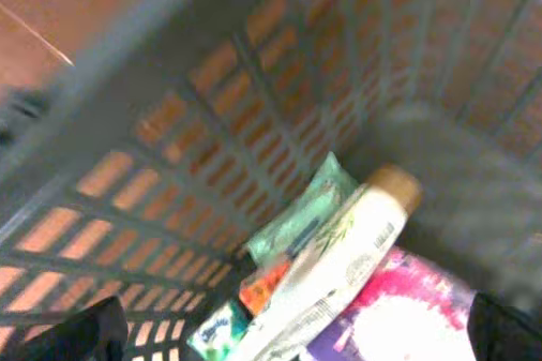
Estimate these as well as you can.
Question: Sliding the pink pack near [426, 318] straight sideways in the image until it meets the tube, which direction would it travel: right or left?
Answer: left

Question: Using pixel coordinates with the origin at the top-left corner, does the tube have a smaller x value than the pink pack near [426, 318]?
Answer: yes

